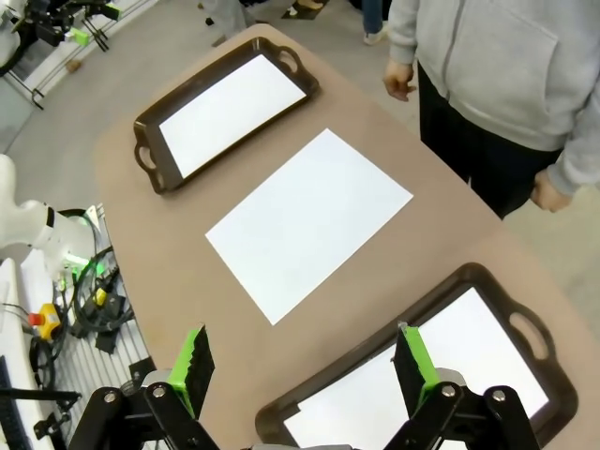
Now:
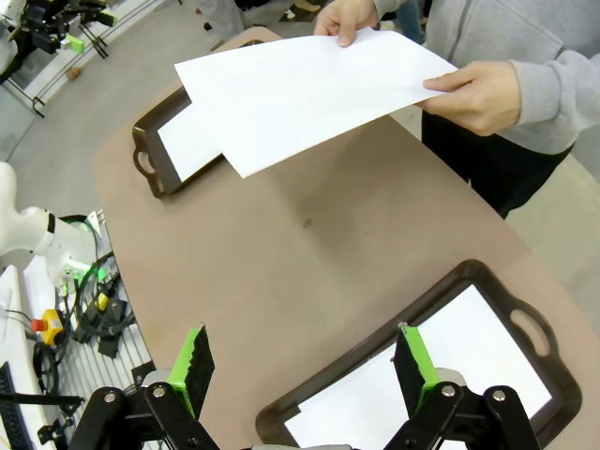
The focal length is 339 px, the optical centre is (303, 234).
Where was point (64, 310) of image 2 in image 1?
[61, 305]
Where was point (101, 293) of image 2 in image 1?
[99, 288]
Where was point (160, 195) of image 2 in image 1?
[161, 191]
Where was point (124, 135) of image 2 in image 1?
[124, 129]
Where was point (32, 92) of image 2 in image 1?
[31, 84]
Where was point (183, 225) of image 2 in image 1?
[184, 222]
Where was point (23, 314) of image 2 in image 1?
[20, 308]
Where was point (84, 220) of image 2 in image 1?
[83, 214]
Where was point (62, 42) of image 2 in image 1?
[66, 35]
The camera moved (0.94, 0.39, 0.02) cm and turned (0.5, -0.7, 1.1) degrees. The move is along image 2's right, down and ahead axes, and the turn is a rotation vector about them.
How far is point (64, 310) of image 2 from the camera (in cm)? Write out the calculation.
In image 1: (61, 305)
Lens distortion: too large to triangulate
Estimated depth ≈ 77.7 cm
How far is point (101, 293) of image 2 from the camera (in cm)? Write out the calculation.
In image 1: (99, 288)
Lens distortion: too large to triangulate
Estimated depth ≈ 75.4 cm
